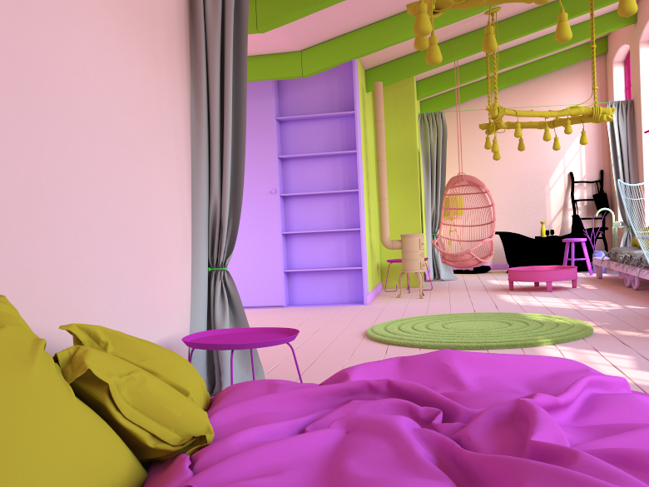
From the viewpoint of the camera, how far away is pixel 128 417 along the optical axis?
2064 millimetres

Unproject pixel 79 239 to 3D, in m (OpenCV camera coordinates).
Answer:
(-1.02, -0.02, 3.03)

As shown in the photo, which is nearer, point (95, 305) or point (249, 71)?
point (95, 305)

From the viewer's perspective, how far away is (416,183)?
10998mm

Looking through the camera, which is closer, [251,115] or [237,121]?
[237,121]

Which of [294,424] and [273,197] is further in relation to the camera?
[273,197]

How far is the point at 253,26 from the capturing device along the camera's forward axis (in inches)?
244

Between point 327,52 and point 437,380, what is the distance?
606cm

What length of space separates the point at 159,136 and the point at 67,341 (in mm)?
1447

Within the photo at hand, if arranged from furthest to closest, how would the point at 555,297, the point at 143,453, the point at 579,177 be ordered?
the point at 579,177
the point at 555,297
the point at 143,453

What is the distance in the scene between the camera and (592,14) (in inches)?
365

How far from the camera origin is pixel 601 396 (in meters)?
2.37

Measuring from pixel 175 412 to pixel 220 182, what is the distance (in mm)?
2502

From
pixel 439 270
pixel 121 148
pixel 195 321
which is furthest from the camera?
pixel 439 270

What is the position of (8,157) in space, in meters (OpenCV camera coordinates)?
(-1.11, -0.30, 2.55)

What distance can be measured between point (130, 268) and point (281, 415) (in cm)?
147

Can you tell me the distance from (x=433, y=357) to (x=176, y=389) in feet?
3.06

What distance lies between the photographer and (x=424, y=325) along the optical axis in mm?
6630

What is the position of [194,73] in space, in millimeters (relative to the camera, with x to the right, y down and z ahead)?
(-801, -1043, 4516)

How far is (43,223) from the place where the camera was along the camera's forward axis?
276cm

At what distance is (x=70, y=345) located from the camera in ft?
9.55

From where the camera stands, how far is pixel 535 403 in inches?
79.3

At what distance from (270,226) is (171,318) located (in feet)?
16.8
